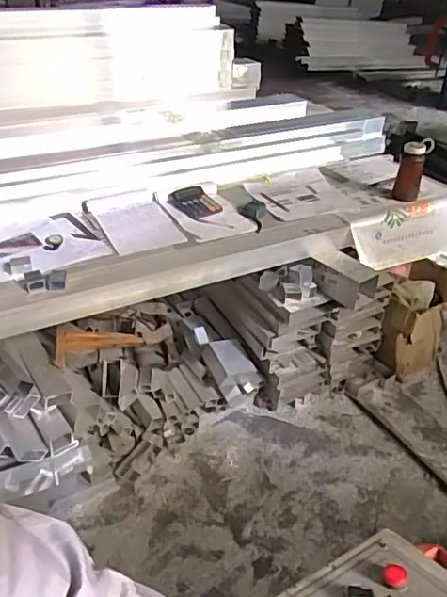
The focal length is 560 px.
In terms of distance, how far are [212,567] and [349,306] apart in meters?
0.825

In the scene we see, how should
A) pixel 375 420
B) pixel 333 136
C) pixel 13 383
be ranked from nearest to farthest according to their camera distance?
pixel 13 383 < pixel 375 420 < pixel 333 136

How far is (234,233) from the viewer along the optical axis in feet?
5.431

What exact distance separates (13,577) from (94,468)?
49.05 inches

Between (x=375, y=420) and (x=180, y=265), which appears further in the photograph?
(x=375, y=420)

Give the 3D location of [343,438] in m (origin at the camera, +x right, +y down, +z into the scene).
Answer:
(0.389, 0.451, 1.867)

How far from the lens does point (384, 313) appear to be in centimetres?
188.9

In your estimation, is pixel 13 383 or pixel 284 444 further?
pixel 284 444

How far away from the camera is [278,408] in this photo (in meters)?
1.946

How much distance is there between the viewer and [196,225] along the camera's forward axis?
1.668 metres

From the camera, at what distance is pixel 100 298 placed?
1416mm

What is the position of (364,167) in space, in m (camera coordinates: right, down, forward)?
(0.526, -0.491, 2.085)

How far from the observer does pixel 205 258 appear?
1565 mm

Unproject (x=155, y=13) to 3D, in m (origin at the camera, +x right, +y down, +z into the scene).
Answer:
(-0.306, -1.290, 2.453)

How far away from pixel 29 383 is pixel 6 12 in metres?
1.805

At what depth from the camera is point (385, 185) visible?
197.3 cm

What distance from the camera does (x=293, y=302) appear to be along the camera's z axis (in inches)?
66.79

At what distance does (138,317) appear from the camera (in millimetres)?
1860

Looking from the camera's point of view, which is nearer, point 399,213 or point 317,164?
point 399,213

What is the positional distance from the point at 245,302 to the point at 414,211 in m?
0.625

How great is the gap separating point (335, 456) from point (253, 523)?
358mm

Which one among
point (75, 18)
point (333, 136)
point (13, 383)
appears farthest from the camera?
point (75, 18)

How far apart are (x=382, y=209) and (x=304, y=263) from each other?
342mm
